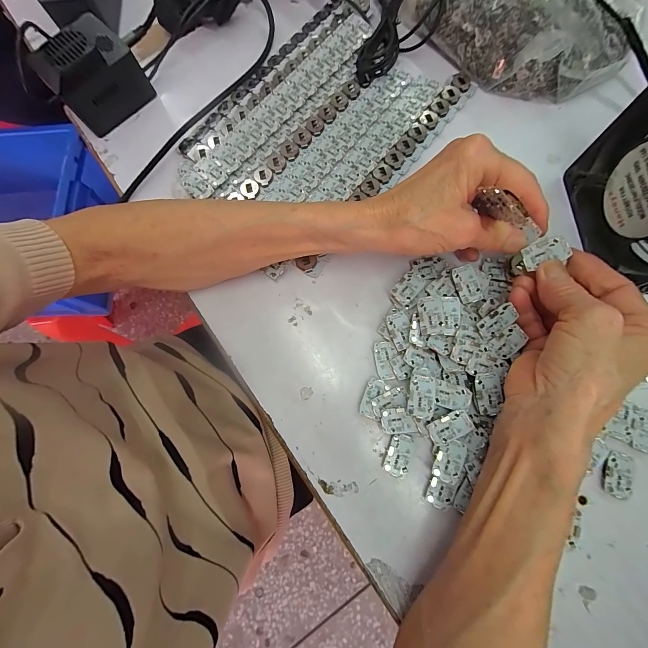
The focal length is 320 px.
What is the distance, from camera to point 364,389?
24.5cm

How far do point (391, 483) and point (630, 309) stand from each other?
19.2 centimetres

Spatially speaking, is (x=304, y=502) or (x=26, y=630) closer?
(x=26, y=630)

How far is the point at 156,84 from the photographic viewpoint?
328 millimetres

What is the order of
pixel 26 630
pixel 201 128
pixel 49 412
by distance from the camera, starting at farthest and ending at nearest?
pixel 201 128, pixel 49 412, pixel 26 630

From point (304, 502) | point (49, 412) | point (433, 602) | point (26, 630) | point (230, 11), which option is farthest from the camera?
point (304, 502)

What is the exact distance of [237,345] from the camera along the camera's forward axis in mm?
262

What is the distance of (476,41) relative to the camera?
288mm

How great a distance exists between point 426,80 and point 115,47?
0.293m

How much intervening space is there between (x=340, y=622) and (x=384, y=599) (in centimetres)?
93.9

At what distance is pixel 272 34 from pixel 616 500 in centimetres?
51.3

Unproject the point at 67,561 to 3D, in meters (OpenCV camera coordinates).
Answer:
(-0.144, 0.134, 0.178)

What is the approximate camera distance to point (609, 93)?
300mm

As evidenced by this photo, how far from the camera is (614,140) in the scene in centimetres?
23.5

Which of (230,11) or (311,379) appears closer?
(311,379)

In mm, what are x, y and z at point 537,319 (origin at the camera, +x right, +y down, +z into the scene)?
(156, -3, 232)

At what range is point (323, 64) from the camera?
31.4cm

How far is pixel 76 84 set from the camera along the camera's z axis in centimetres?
28.1

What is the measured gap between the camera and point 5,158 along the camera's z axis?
1.869 feet

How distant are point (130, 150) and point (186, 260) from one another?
177mm

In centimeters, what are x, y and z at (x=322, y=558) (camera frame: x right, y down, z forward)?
(-0.5, 68.6, 92.8)

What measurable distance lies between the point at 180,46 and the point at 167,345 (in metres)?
0.340

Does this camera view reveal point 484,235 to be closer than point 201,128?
Yes
